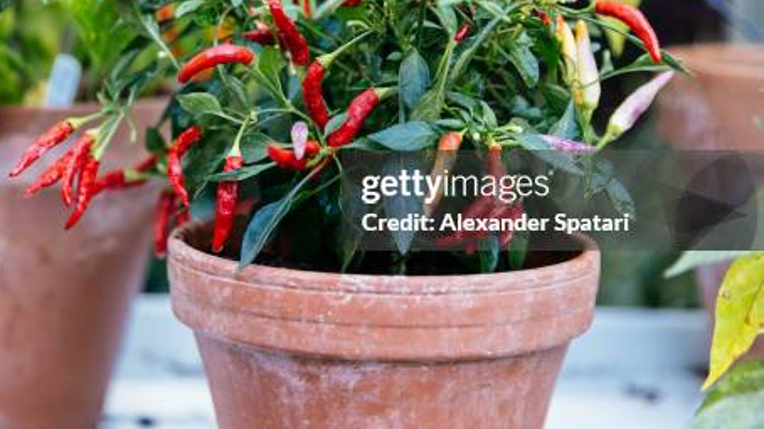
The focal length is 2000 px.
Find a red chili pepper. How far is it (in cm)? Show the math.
Pixel: (226, 202)
Opposite edges: (217, 251), (236, 148)
Span in the image = sqrt((236 - 217)^2 + (251 - 148)^2) = 105 px
True span: about 4.2 cm
Depth = focal length * true span / span in the image = 2000 * 4.2 / 105 = 80.0 cm
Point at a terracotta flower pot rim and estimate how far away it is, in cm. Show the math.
Pixel: (372, 281)
Opposite edges: (167, 258), (581, 278)
Span in the image = sqrt((581 - 167)^2 + (278 - 258)^2) = 414 px
True span: about 16.5 cm
Depth = focal length * true span / span in the image = 2000 * 16.5 / 414 = 79.7 cm
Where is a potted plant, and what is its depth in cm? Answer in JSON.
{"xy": [345, 96], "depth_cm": 85.9}
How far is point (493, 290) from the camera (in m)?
0.786
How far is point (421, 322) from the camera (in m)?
0.781
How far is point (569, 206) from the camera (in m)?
0.845
